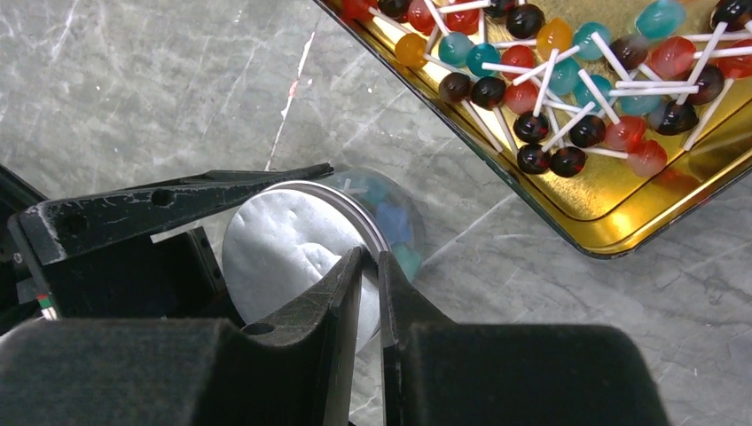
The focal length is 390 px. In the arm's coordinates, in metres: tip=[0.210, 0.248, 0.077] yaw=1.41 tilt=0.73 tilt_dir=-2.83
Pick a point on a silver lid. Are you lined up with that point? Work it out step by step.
Silver lid: at (301, 224)
Where the gripper would land if lowered vertically: (416, 221)
Gap right in the picture ≈ -0.031 m
Gap up in the picture ≈ 0.010 m
Picture right, in the arm's axes = (cos(yaw), sin(yaw)) = (cos(1.41), sin(1.41)) = (0.160, 0.987)
Picture up, in the arm's axes = (-sin(yaw), cos(yaw)) = (-0.987, 0.160)
Move = gap right * picture right + gap up * picture up = -0.031 * (0.160, 0.987) + 0.010 * (-0.987, 0.160) = (-0.015, -0.029) m
New position = tip + move = (0.210, 0.248) + (-0.015, -0.029) = (0.195, 0.219) m
Distance to move = sqrt((-0.015)^2 + (-0.029)^2) = 0.033 m
Lined up (within 0.02 m)? 0.033 >= 0.02, so no
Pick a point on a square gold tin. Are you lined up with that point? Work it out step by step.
Square gold tin: at (607, 208)
Where the gripper would land if lowered vertically: (416, 221)
Gap right in the picture ≈ 0.089 m
Gap up in the picture ≈ 0.013 m
Picture right, in the arm's axes = (cos(yaw), sin(yaw)) = (cos(1.41), sin(1.41)) = (0.160, 0.987)
Picture up, in the arm's axes = (-sin(yaw), cos(yaw)) = (-0.987, 0.160)
Move = gap right * picture right + gap up * picture up = 0.089 * (0.160, 0.987) + 0.013 * (-0.987, 0.160) = (0.001, 0.090) m
New position = tip + move = (0.210, 0.248) + (0.001, 0.090) = (0.211, 0.338) m
Distance to move = sqrt(0.001^2 + 0.090^2) = 0.090 m
Lined up (within 0.02 m)? 0.090 >= 0.02, so no
